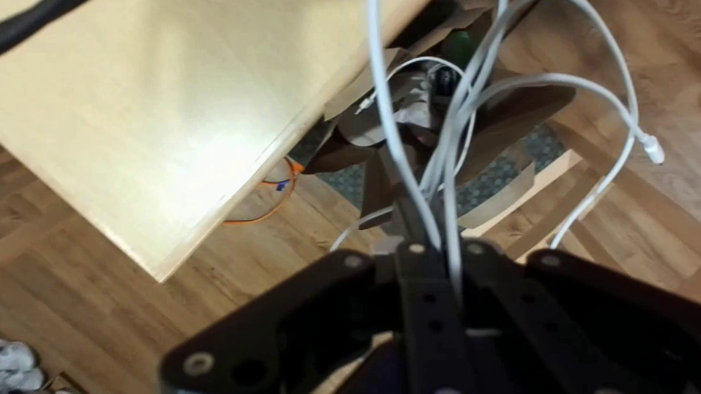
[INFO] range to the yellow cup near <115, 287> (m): Not in frame
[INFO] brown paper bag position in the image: <521, 110>
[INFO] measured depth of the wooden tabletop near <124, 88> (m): 0.63
